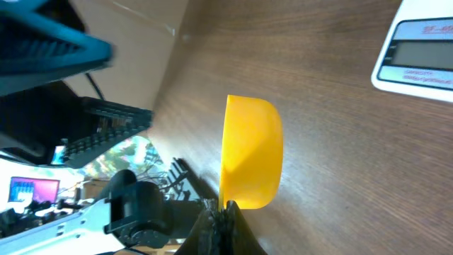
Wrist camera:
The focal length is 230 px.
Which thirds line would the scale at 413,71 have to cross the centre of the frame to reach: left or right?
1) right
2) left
2) left
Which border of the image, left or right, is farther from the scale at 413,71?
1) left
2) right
1) left
